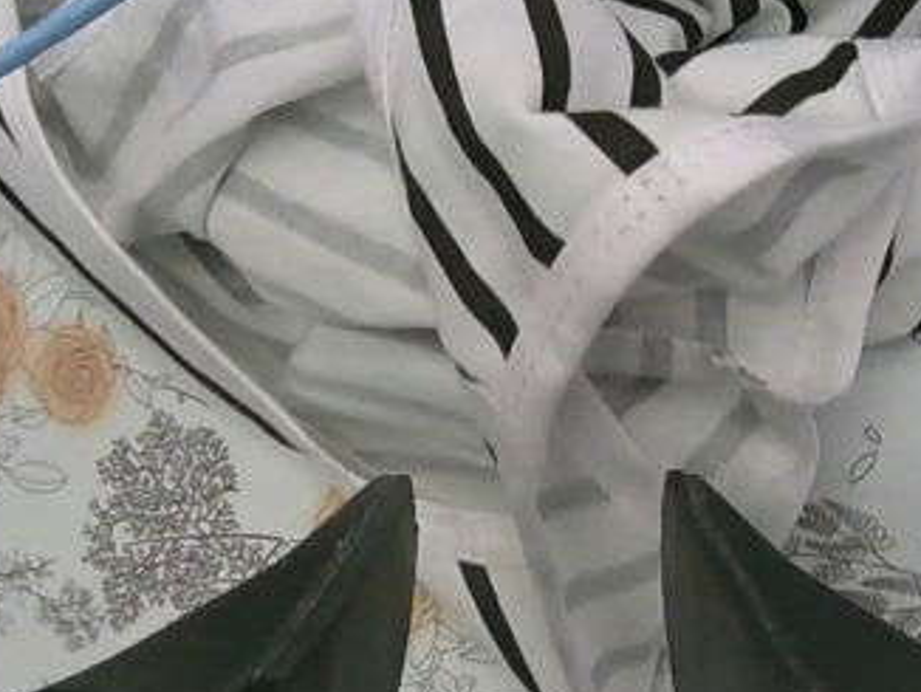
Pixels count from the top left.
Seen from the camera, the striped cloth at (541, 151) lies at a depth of 6.1 inches.
